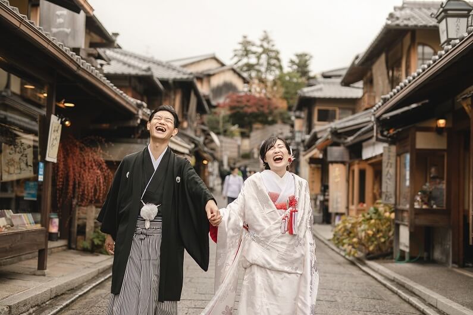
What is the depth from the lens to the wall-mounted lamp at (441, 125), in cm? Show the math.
Opposite edges: (441, 118), (440, 134)
Real size across the view ~ 33.3 cm
Apparent size = sqrt((441 - 440)**2 + (134 - 118)**2) = 16 px
Focal length ~ 510 px
Depth = focal length * real size / apparent size = 510 * 33.3 / 16 = 1061.4 cm
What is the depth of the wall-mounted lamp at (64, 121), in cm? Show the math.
Opposite edges: (57, 116), (71, 123)
Real size across the view ~ 34.4 cm
Apparent size = sqrt((71 - 57)**2 + (123 - 116)**2) = 16 px
Depth = focal length * real size / apparent size = 510 * 34.4 / 16 = 1096.5 cm
